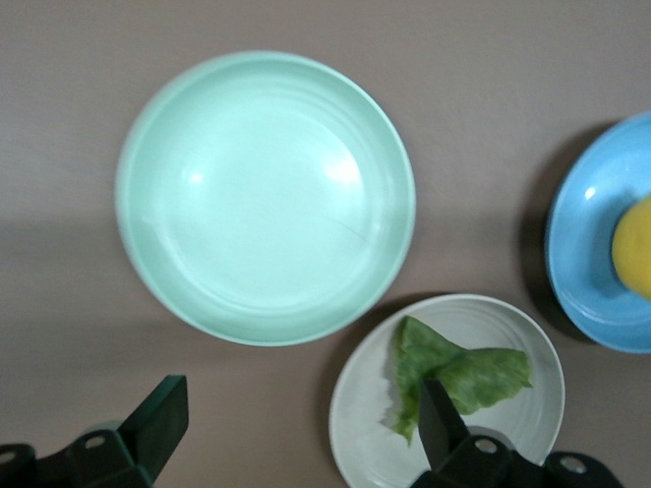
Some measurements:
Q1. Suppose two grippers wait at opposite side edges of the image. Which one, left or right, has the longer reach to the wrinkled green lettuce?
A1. left

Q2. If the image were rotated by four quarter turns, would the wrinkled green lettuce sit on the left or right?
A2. right

